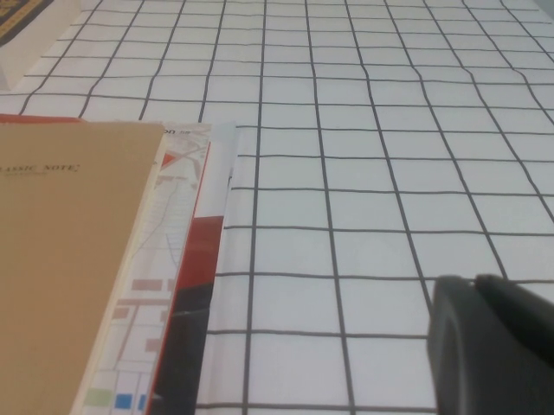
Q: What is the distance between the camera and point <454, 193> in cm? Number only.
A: 34.4
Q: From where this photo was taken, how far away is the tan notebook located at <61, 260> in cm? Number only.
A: 26.6
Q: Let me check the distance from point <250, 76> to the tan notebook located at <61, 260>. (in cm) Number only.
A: 26.1
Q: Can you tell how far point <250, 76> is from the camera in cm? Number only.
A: 46.4
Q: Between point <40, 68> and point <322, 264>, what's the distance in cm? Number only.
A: 33.2
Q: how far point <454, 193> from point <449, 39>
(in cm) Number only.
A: 25.4
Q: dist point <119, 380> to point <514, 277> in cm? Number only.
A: 21.1
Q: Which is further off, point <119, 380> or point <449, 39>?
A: point <449, 39>
